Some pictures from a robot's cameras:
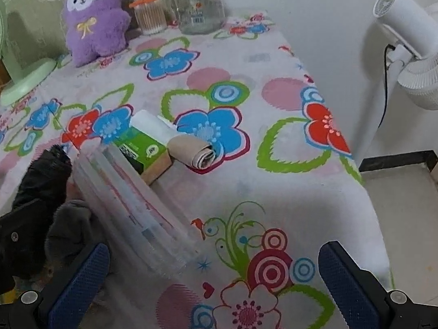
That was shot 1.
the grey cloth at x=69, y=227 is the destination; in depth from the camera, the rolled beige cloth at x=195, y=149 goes closer
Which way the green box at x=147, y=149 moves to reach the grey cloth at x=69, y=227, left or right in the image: left.
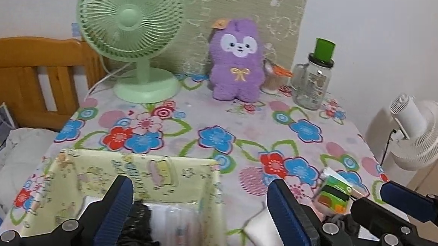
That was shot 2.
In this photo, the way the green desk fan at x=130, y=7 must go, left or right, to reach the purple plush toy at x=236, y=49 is right.
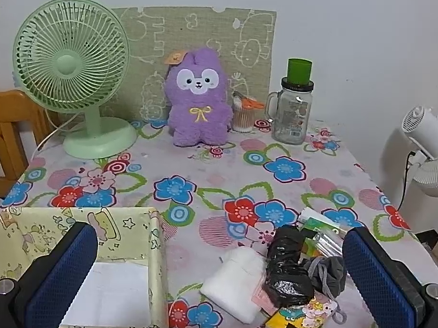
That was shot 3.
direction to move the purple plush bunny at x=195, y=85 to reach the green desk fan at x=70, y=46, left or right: left
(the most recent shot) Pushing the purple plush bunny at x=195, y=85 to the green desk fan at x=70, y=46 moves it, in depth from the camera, closer
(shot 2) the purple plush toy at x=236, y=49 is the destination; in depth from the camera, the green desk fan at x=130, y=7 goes farther
